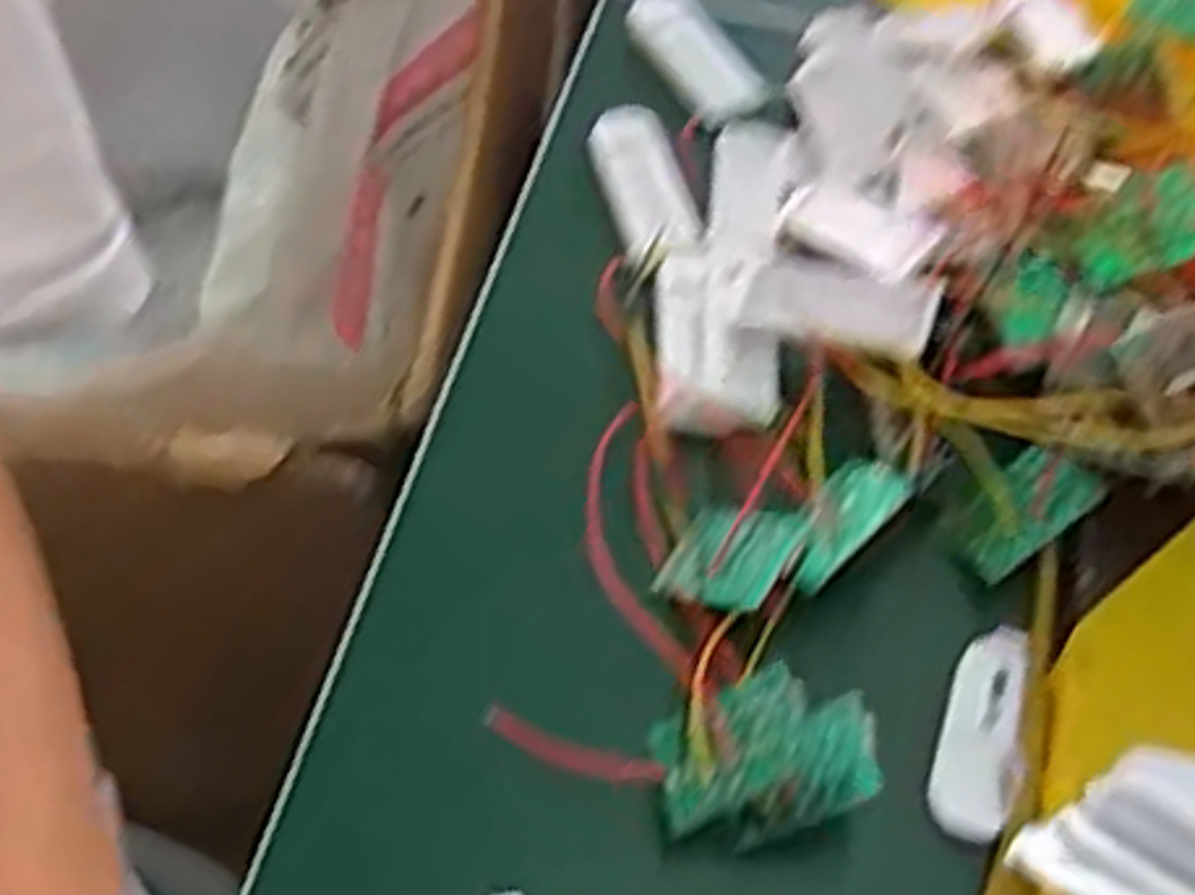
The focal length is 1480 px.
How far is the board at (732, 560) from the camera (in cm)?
35.2
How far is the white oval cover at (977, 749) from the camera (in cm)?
33.7
